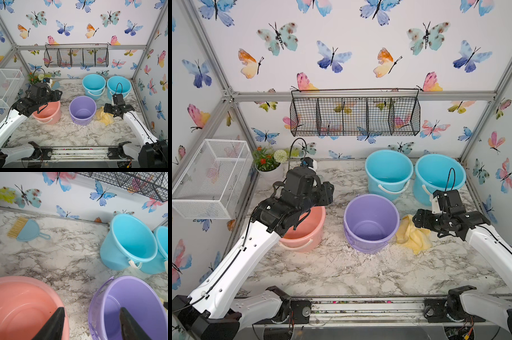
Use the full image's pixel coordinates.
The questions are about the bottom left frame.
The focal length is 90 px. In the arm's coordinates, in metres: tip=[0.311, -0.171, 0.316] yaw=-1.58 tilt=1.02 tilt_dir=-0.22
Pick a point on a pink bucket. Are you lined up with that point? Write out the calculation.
Pink bucket: at (13, 279)
Where the gripper would land if it went straight down: (63, 313)
Offset right in the image: about -0.118 m
Offset up in the image: about 0.053 m
Image right, in the arm's axes = (cos(yaw), sin(yaw)) = (cos(-1.58), sin(-1.58)) = (-0.009, -1.000)
Image up, in the arm's axes = (-sin(yaw), cos(yaw)) = (1.000, -0.009)
Move = offset right * image right + offset up * image up = -0.118 * (-0.009, -1.000) + 0.053 * (1.000, -0.009) = (0.054, 0.118) m
New position = tip + move = (0.311, -0.171) + (0.054, 0.118) = (0.365, -0.053) m
Length of the move = sqrt(0.054^2 + 0.118^2) = 0.130 m
Lined up (within 0.02 m)? 0.130 >= 0.02, so no
